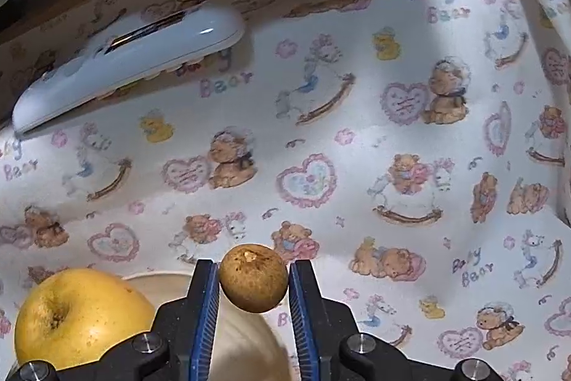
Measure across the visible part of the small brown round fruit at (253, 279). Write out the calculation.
Real span ≈ 2.3 cm
Edge pixels: (253, 244), (253, 312)
Apparent span = 312 - 244 = 68 px
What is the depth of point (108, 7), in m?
0.27
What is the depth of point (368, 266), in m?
0.23
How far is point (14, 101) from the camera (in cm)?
26.2
